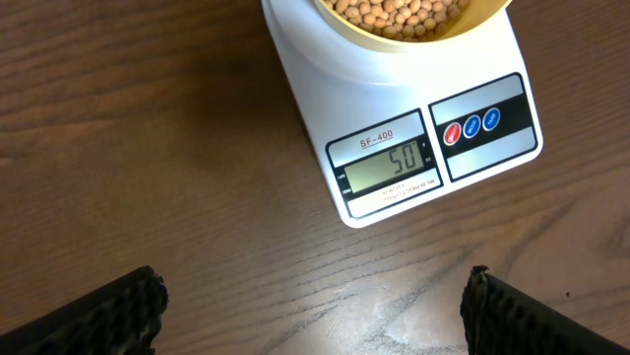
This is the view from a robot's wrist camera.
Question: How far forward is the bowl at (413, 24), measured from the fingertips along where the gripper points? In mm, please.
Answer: 128

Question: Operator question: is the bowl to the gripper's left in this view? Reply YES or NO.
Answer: NO

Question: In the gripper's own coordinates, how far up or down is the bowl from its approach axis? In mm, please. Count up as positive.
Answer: 71

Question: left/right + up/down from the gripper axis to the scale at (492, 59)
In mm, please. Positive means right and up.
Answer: 116, 50

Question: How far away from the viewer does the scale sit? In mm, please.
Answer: 210

